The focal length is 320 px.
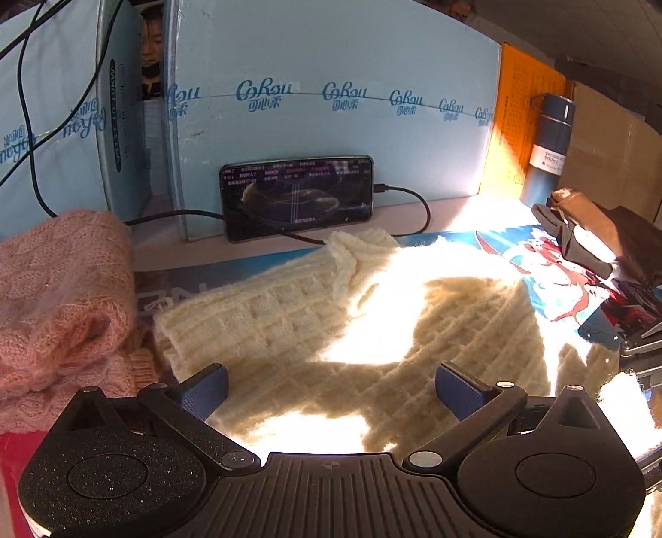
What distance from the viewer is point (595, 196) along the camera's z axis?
505mm

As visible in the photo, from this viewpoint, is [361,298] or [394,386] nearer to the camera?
[394,386]

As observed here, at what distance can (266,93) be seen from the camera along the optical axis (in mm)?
254

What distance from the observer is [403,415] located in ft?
0.423

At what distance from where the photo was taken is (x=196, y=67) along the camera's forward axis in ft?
0.690

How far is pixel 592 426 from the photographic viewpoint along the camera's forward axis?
5.9 cm

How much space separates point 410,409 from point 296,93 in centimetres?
27.3

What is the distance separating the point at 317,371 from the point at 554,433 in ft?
0.371

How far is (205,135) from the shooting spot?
24.5 centimetres

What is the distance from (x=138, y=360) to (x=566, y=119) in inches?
24.73

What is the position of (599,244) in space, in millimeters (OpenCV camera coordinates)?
(350, -38, 310)

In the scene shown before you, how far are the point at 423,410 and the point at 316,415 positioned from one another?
1.89 inches

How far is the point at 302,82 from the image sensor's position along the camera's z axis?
0.264 metres

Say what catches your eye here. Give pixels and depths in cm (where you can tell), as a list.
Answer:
- cream knitted sweater (332, 310): 18.3 cm
- printed blue mat (558, 276): 28.1 cm
- phone (297, 196): 30.1 cm
- folded pink knit (53, 301)
- blue bottle (547, 147): 42.9 cm

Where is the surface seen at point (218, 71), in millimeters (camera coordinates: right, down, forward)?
(-94, -168, 222)

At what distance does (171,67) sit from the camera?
7.90 inches

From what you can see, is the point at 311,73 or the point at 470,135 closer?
the point at 311,73

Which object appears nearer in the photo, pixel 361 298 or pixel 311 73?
pixel 361 298
